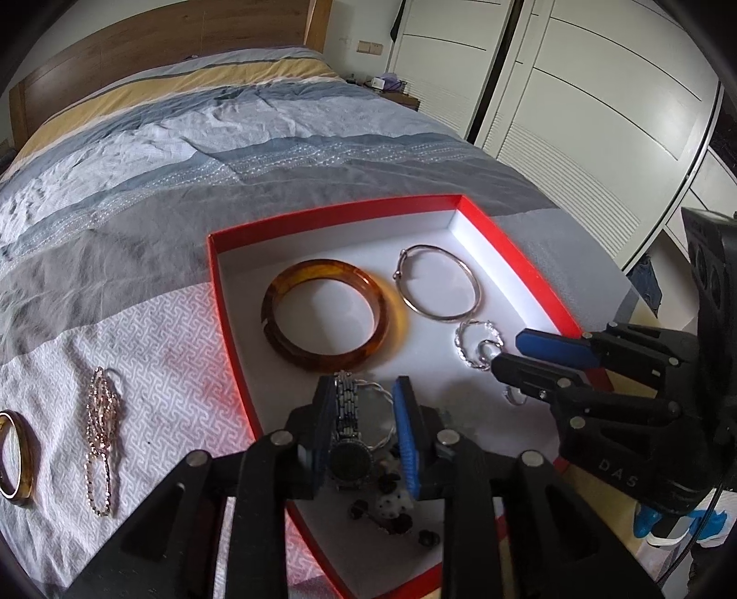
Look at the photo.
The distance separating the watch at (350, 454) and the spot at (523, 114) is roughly 132.9 centimeters.
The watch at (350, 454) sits 11.8 centimeters from the camera.
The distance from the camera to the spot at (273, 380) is 14.0 centimeters.
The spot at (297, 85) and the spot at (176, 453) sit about 101.5 centimeters from each other.
